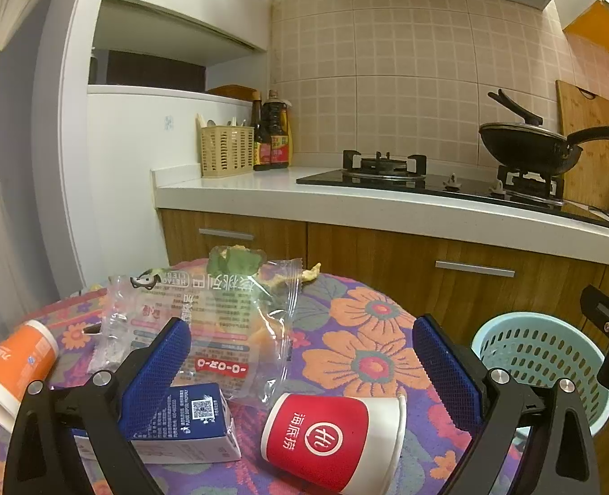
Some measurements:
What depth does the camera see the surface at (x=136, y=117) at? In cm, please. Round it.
Its depth is about 50 centimeters.
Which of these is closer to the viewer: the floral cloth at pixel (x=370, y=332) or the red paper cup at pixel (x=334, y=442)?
The red paper cup is in front.
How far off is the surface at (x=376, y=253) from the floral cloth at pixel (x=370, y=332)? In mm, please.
My estimate is 197 millimeters.
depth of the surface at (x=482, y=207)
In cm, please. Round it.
Close to 37 centimeters.
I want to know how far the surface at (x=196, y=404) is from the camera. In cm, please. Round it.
About 13 centimeters.
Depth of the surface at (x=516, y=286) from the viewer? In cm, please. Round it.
Maybe 37 centimeters.
